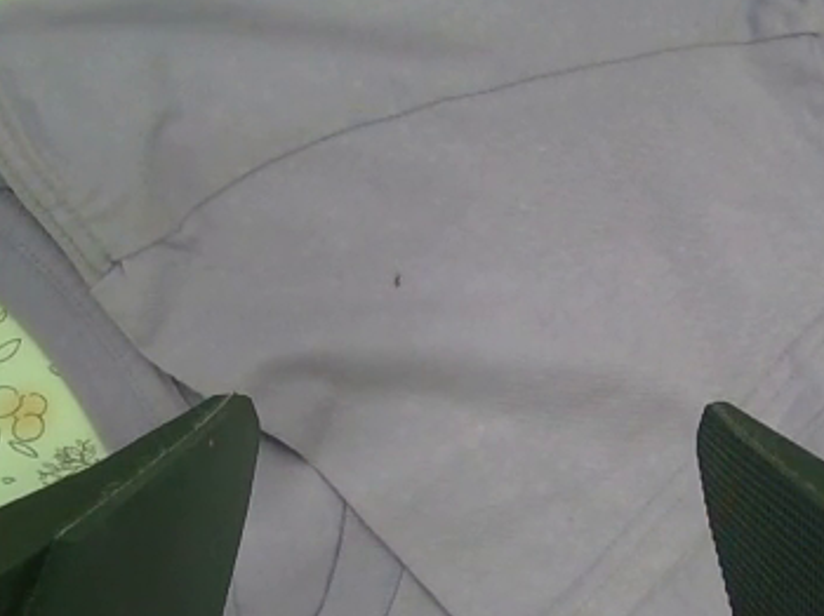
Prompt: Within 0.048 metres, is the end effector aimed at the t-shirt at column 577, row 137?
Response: no

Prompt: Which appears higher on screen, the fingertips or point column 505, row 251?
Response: Point column 505, row 251 is higher in the frame.

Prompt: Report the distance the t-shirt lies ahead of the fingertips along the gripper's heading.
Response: The forward offset of the t-shirt from the gripper's fingertips along the gripper's pointing direction is 0.138 metres.

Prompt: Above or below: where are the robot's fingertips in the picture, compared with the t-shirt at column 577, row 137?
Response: The robot's fingertips appear below the t-shirt at column 577, row 137 in the picture.

